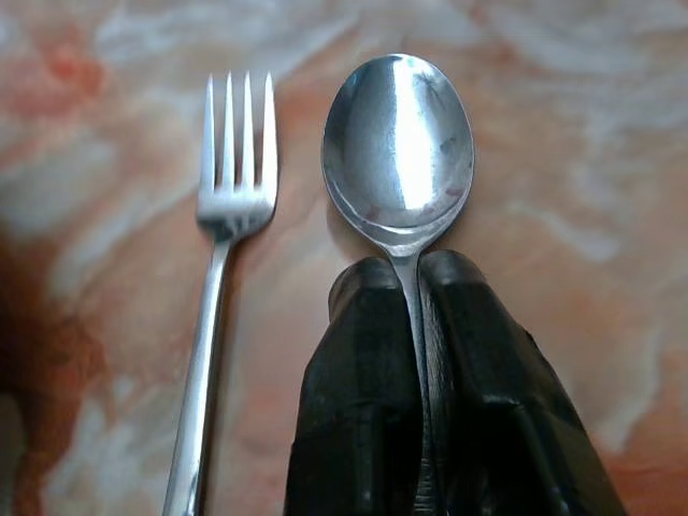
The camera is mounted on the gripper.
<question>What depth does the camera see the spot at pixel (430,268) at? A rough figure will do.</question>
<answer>4 inches</answer>
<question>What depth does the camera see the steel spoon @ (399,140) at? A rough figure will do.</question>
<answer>5 inches</answer>
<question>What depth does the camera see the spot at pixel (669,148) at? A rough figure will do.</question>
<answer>5 inches</answer>
